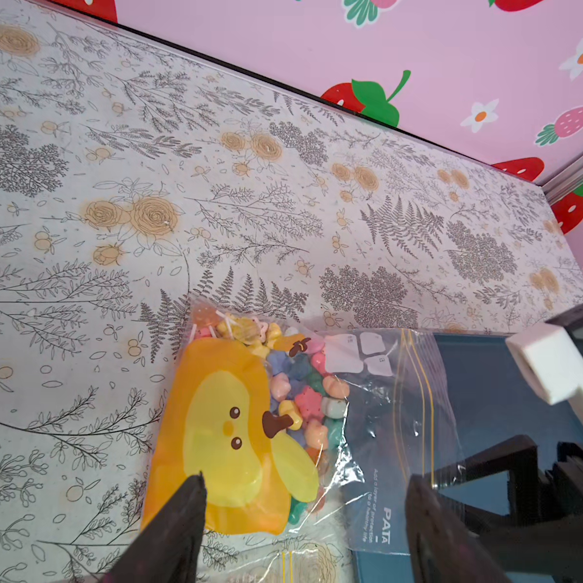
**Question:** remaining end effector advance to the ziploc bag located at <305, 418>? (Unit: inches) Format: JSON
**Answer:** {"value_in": 4.3}

